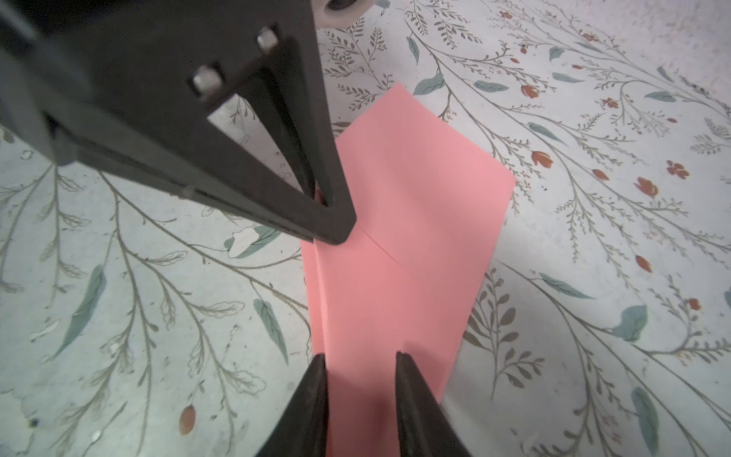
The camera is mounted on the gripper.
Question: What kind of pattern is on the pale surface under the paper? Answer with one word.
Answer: Floral

Question: Tell me the distance from the viewpoint to the paper at <415, 222>. [metres]
Answer: 0.13 metres

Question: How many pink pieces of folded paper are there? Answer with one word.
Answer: One

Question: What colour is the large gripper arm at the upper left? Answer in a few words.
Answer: Black or dark grey

Question: I'd like the distance from the camera to pixel <314, 297>. [metres]
Answer: 0.12 metres

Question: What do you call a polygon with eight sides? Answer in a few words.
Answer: An octagon

